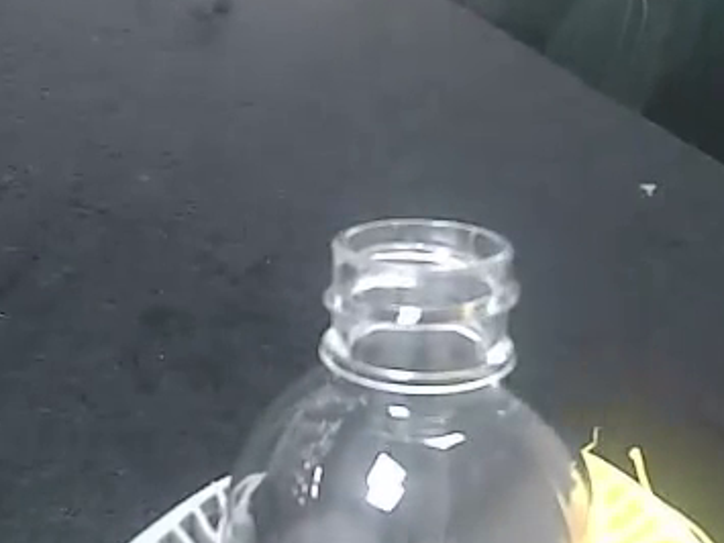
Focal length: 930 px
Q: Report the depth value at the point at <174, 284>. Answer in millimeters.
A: 289 mm from the camera.
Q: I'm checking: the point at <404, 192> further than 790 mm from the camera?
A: nope
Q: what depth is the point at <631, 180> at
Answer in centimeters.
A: 39.5 cm from the camera.
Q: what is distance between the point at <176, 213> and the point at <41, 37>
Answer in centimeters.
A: It comes to 10.6 cm.
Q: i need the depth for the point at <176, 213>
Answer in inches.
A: Approximately 12.3 in.
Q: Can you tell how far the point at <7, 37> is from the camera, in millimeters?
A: 360 mm from the camera.
